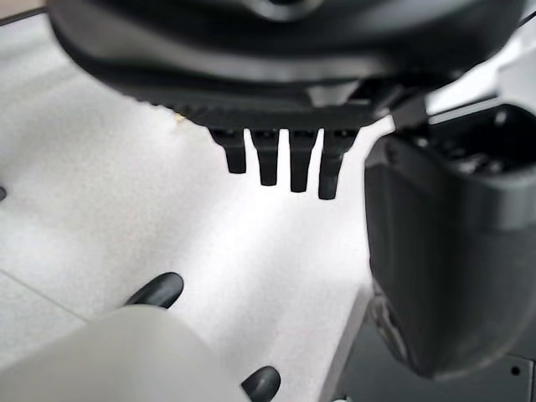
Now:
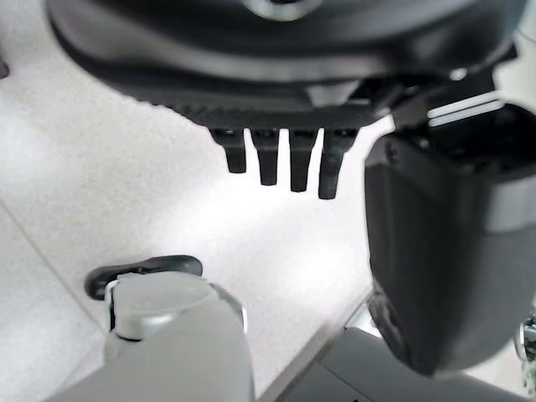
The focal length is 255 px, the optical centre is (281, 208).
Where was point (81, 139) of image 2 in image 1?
[87, 220]
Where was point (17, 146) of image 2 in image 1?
[39, 248]
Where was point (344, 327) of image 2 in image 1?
hidden
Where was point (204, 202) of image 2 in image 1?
[209, 228]
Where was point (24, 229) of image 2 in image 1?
[74, 311]
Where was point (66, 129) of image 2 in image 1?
[72, 217]
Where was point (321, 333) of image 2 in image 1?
[358, 299]
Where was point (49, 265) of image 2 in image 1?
[106, 332]
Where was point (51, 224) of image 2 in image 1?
[93, 299]
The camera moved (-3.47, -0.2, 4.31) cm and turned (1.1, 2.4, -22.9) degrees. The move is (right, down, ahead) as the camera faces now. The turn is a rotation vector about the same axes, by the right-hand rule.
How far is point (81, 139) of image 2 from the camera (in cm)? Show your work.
Same point in image 1: (87, 220)
Lens distortion: small
Corrected for the turn = (87, 220) rotated by (-1.1, -2.4, 22.9) degrees = (80, 144)
Disparity in y = 144 - 139 = 5 px, too small to triangulate
Depth ≈ 43.2 cm
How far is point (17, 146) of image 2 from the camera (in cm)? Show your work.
Same point in image 1: (39, 248)
Lens distortion: small
Corrected for the turn = (39, 248) rotated by (-1.1, -2.4, 22.9) degrees = (21, 151)
Disparity in y = 151 - 146 = 5 px, too small to triangulate
Depth ≈ 39.3 cm
